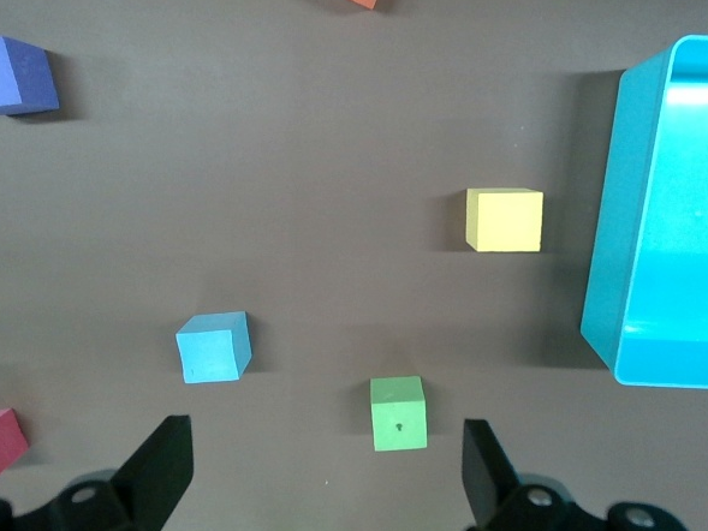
<question>I want to know how far the point at [102, 135] is from the point at [176, 296]. (Unit: cm)</question>
<answer>19.6</answer>
<question>is the point at [166, 53] closer than 20cm to the camera</question>
<answer>no</answer>
<question>Distance of the point at [176, 296] from the lens (cm)?</question>
<answer>55.3</answer>
<question>I want to know how far the point at [453, 389] is from the camera. (Unit: cm)</question>
<answer>56.9</answer>
<question>the depth at the point at [368, 258] (cm)?</question>
<answer>53.4</answer>
